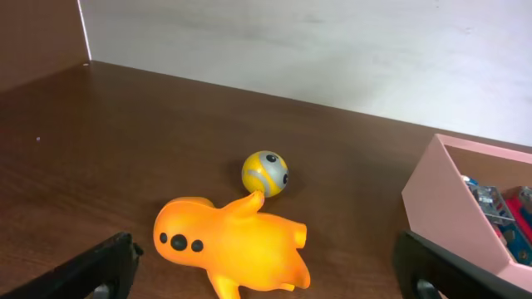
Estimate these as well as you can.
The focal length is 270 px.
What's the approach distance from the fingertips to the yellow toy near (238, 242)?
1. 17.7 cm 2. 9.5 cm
2
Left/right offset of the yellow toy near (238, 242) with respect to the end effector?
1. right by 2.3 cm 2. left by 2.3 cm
2
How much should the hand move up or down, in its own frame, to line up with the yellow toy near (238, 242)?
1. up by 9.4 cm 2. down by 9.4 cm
2
